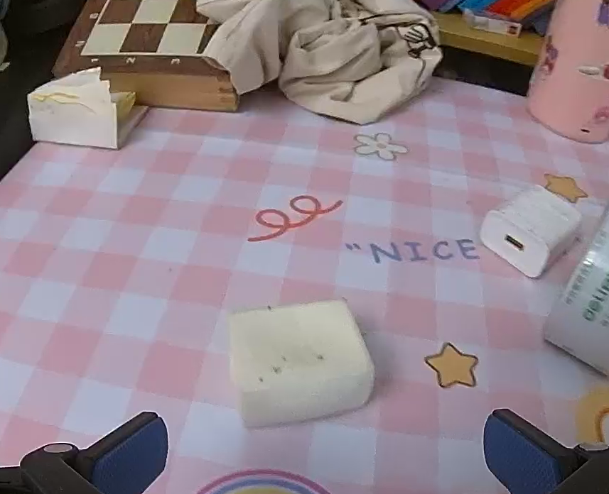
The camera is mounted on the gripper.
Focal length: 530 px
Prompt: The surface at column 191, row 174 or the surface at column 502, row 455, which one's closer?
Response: The surface at column 502, row 455

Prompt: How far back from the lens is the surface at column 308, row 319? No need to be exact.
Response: Around 217 millimetres

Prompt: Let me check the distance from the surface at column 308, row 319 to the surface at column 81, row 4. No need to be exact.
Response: Around 360 millimetres

